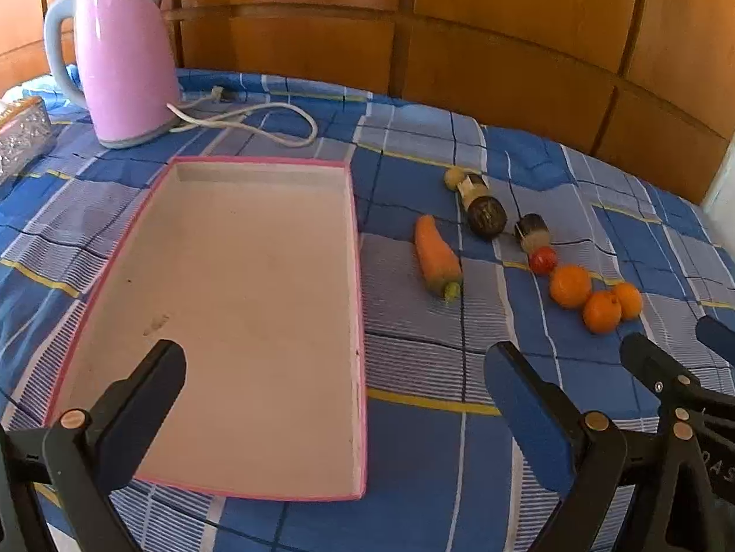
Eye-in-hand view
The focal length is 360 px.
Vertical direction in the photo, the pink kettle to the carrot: down.
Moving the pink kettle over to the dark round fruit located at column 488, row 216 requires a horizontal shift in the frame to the right.
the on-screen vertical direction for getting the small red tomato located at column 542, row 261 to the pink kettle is up
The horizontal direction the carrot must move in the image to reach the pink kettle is left.
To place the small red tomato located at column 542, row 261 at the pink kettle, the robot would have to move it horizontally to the left in the image.
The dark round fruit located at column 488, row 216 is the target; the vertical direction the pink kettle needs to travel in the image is down.
